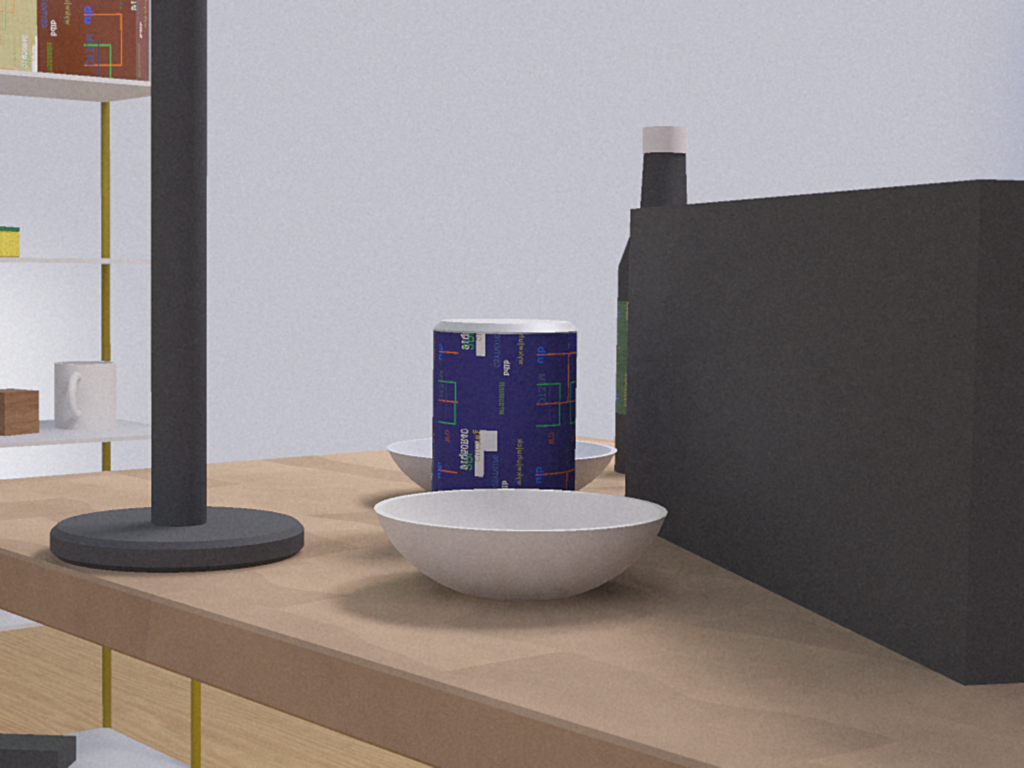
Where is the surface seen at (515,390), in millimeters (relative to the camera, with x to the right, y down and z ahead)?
(2, 3, 856)

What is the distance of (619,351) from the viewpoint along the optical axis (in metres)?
1.160

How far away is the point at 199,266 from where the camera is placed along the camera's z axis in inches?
32.01

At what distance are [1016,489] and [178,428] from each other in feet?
1.307

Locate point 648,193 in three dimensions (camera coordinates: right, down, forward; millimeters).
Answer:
(91, -126, 1151)

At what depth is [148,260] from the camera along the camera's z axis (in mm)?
2046

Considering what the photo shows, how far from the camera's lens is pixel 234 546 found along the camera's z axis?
30.73 inches

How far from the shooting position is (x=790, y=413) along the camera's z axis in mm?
728

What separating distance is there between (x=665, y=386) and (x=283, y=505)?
24.3 centimetres

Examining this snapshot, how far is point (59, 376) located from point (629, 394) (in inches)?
51.98

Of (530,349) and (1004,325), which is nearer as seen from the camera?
(1004,325)

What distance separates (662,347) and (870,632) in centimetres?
26.6

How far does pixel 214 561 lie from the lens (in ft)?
2.546

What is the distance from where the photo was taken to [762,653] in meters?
0.630

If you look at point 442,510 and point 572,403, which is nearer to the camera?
point 442,510

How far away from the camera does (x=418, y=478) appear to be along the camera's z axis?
0.990 m

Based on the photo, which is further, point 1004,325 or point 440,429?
point 440,429

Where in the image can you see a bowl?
(520, 552)
